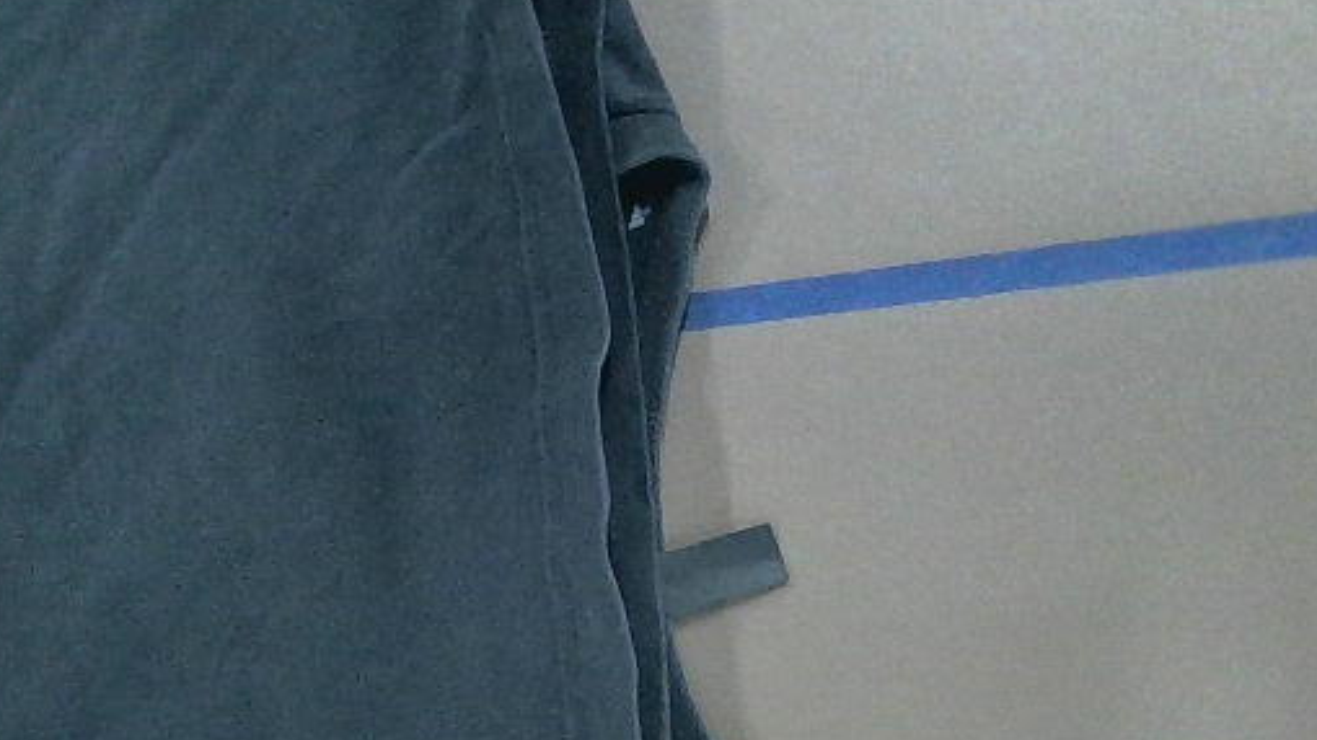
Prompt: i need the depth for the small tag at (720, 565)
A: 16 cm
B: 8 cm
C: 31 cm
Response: C: 31 cm

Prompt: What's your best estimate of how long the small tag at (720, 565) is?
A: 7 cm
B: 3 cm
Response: B: 3 cm

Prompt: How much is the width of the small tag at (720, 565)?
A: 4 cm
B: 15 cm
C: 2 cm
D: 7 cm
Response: C: 2 cm

